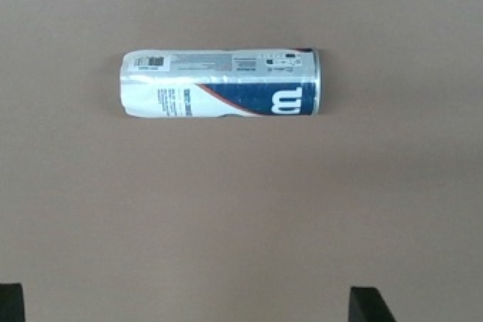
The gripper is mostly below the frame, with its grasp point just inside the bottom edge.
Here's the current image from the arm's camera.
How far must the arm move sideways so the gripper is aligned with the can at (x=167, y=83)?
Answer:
Should be 4.6 cm left.
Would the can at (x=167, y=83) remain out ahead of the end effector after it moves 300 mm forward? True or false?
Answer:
true
